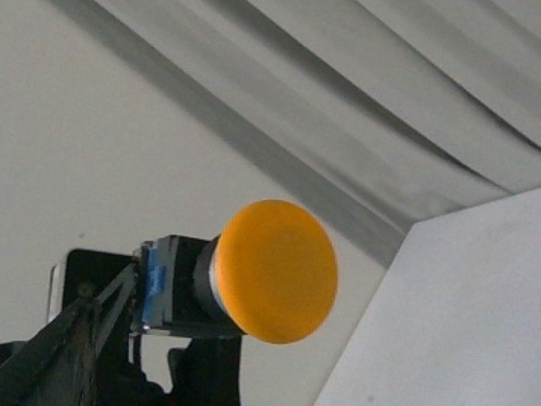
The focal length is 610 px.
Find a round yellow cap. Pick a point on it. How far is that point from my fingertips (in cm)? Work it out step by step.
Where the fingertips would meet: pixel (317, 301), depth ≈ 10.0 cm
Round yellow cap: pixel (276, 273), depth ≈ 14.3 cm
Forward = object depth − fingertip depth = 14.3 − 10.0 = 4.3 cm
Right of the fingertips ≈ -0.6 cm
Down from the fingertips ≈ 0.3 cm
Distance = √(forward² + right² + down²) = √(4.3² + (-0.6)² + 0.3²) = 4.4 cm
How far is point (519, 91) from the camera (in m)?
0.607
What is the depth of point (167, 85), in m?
0.910
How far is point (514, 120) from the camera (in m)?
0.645
